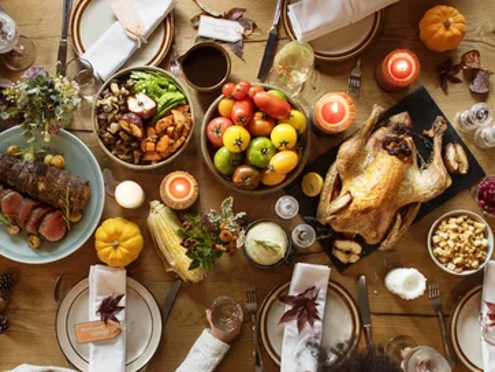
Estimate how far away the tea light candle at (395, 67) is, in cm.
219.3
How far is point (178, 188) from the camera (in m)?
2.184
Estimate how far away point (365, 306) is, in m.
2.229
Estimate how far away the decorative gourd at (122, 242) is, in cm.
214.8
